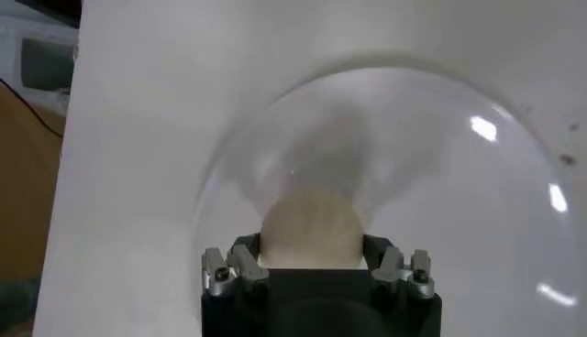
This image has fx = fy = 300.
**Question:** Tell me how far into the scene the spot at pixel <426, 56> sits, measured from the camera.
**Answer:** The depth is 28 centimeters.

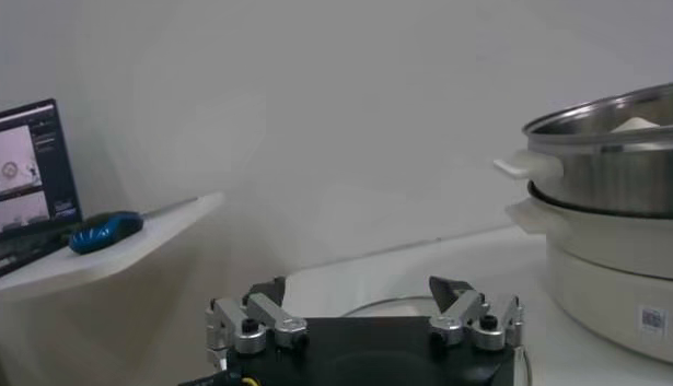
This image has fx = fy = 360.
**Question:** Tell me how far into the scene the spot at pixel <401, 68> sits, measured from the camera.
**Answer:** The depth is 66 centimeters.

